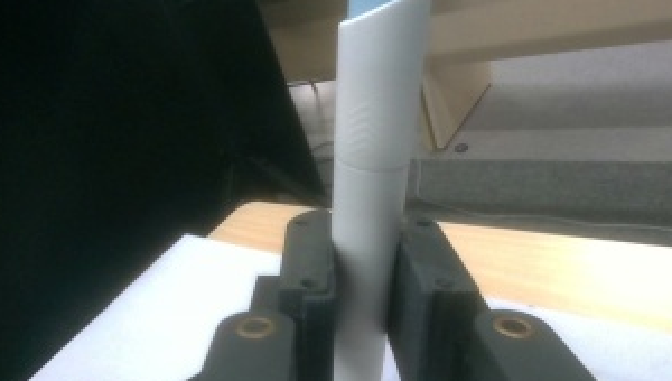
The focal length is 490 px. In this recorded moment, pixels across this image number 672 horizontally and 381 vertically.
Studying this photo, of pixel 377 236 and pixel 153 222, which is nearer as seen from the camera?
pixel 377 236

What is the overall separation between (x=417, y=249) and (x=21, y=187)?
1.240m

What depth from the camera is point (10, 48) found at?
1.071m

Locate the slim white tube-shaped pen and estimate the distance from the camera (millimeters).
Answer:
(377, 171), 83 millimeters

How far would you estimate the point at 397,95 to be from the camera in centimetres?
7.8

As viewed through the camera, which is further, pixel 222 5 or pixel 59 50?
pixel 222 5

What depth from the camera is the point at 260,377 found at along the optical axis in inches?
2.32

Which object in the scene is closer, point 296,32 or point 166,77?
point 166,77

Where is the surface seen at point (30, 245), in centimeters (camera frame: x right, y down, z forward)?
(-71.5, 12.8, 109.8)

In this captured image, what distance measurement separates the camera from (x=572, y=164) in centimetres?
156.7

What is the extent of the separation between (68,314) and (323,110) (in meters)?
1.679

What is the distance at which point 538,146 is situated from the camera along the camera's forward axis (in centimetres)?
171.2

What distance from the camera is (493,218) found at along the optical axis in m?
1.489

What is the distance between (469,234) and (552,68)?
1994 millimetres

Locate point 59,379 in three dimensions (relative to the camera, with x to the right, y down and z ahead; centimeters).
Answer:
(-25.4, 17.4, 42.6)

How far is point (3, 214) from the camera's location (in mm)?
1055

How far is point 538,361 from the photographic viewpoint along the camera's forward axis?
6.2cm

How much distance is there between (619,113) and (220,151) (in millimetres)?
1362
